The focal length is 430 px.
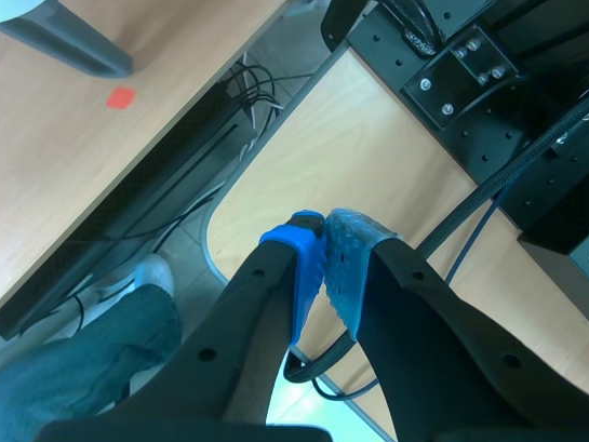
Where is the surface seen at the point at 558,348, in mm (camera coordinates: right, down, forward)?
(272, 132, 441)

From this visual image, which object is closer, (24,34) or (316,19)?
(24,34)

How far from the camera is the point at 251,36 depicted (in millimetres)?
401

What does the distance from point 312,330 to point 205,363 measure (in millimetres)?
370

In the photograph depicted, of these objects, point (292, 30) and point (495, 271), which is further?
point (292, 30)

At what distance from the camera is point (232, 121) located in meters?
0.619

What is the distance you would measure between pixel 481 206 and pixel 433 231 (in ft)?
0.194

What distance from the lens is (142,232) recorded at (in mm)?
697

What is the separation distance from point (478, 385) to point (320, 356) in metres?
0.363

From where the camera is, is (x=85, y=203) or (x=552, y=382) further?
(x=85, y=203)

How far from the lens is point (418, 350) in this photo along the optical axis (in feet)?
0.277

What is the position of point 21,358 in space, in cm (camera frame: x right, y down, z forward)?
(-50.3, 25.3, 76.9)

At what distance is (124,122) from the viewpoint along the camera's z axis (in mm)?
408

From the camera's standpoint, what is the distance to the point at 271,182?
0.407m

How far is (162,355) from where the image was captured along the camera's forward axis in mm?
1072

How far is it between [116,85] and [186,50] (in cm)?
7.6

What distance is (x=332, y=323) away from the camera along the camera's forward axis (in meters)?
0.425
